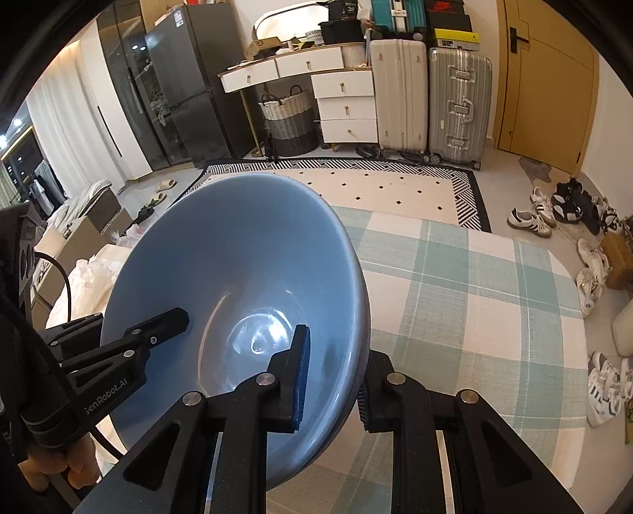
the point at <187, 153> range from camera: 1.96 m.
measured distance the point at <186, 147> to the point at <219, 272>: 2.36 m.
front-most of the point at <238, 116>, the point at <224, 356>: The point at <224, 356>.
camera range to the point at <316, 174>: 1.45 m.
the point at <179, 297> to the point at <316, 174> dist: 1.43 m.
sensor-to-point at <186, 147> distance: 1.80 m.
